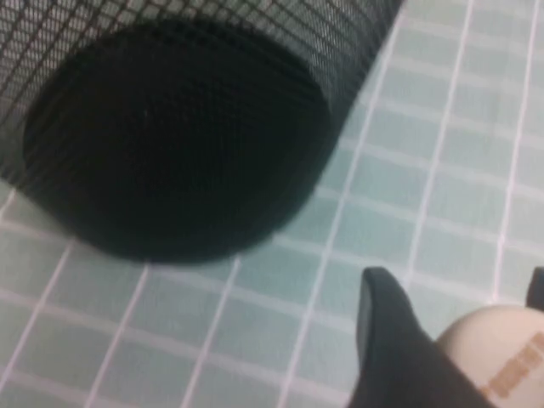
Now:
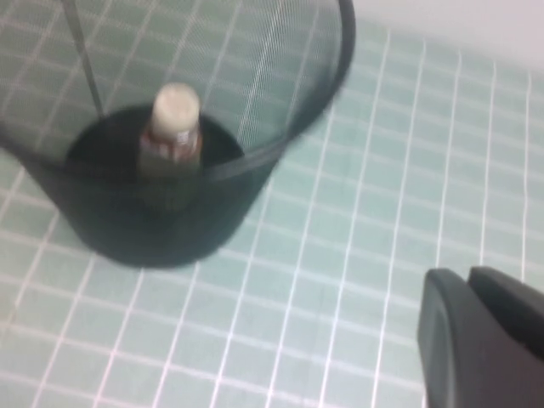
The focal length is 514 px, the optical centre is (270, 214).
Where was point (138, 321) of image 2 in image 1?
[133, 351]
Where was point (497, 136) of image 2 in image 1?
out of view
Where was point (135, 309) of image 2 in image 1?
[130, 330]
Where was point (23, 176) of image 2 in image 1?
out of view
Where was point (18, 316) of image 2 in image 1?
out of view
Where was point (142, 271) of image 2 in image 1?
[146, 266]
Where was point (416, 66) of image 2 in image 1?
out of view
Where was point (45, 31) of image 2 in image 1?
out of view
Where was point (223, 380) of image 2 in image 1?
out of view
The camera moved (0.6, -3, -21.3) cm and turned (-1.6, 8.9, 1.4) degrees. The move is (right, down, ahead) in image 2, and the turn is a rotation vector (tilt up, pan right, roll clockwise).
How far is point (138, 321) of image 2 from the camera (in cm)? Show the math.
Match in image 1: (133, 351)
Lens distortion: small
Without the rotation = (133, 351) rotated by (1.6, -8.9, -1.4) degrees = (48, 347)
Disparity in x = 48 - 138 = -90 px
Pixels from centre = 48 - 270 = -222 px
Depth = (focal length * move right - pixels from centre * move ahead) / disparity = (514 * 0.6 - (-222) * (-21.3)) / (-90) = (308.4 - 4728.6) / (-90) = -4420.2 / (-90) = 49.1 cm
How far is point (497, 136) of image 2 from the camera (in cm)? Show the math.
Match in image 1: out of view, so can't triangulate
Depth ≈ 63.6 cm
